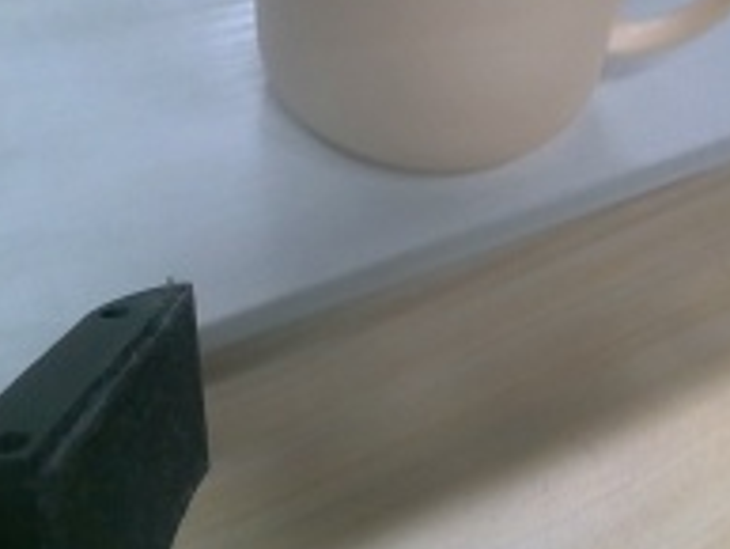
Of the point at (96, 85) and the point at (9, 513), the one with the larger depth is the point at (96, 85).
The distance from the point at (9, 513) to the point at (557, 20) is 13.4 cm.
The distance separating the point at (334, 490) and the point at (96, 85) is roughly 11.6 cm.
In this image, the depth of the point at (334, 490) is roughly 16.3 cm.
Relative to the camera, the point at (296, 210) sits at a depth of 18.5 cm.
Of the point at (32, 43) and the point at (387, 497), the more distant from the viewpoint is the point at (32, 43).
